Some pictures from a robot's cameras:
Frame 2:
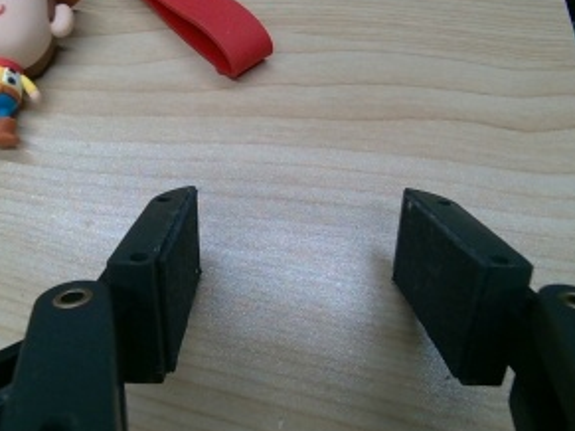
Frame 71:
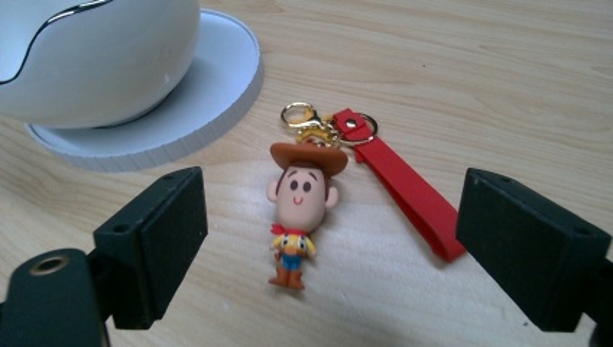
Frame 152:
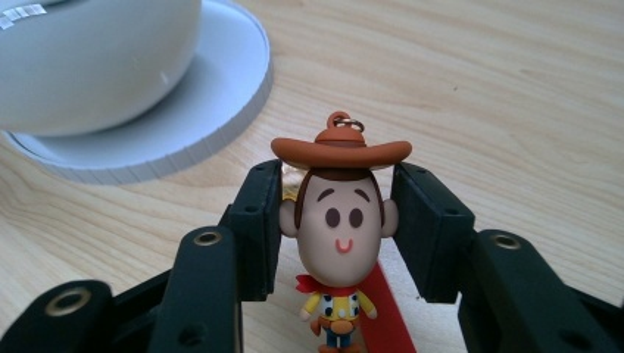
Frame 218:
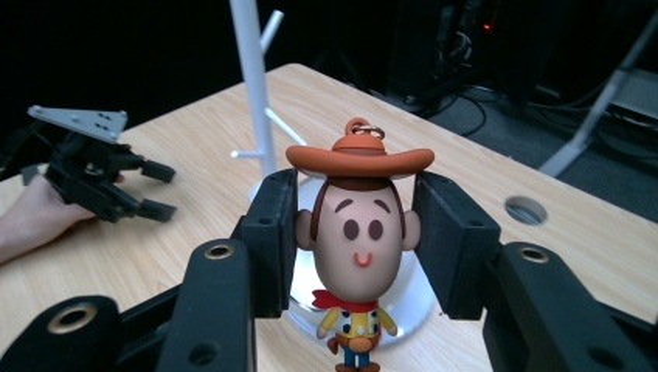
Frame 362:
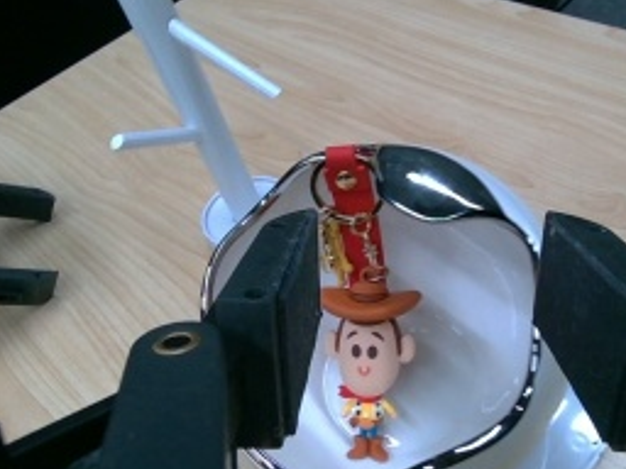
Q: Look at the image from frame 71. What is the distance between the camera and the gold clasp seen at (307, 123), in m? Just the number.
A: 0.203
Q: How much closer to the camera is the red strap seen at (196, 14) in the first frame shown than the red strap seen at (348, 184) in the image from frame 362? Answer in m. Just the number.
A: 0.072
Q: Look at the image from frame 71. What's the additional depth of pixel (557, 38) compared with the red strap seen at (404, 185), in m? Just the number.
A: 0.081
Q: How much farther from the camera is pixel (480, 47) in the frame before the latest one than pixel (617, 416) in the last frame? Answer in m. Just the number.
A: 1.633
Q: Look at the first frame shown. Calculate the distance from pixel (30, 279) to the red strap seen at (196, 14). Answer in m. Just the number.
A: 0.094
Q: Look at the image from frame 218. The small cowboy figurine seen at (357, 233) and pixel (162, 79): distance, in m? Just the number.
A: 1.039
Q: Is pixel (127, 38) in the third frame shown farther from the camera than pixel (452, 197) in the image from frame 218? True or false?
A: true
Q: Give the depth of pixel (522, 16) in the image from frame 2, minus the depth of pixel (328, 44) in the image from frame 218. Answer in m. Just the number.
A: -1.330
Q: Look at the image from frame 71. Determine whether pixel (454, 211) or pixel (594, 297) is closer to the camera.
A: pixel (594, 297)
